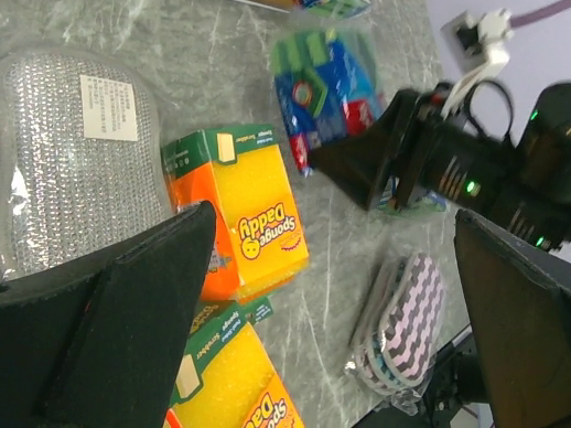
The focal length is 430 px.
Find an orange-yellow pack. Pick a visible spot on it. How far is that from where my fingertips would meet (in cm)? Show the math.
Where the fingertips would meet: pixel (332, 217), depth ≈ 14.9 cm
Orange-yellow pack: pixel (230, 168), depth ≈ 31.4 cm
Forward = object depth - fingertip depth = 31.4 - 14.9 = 16.5 cm
Right of the fingertips ≈ -8.1 cm
Down from the fingertips ≈ -1.6 cm
Straight-line distance = sqrt(forward^2 + right^2 + down^2) = sqrt(16.5^2 + (-8.1)^2 + (-1.6)^2) = 18.5 cm
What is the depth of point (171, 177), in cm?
32.0
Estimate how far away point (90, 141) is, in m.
0.246
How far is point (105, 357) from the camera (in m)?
0.085
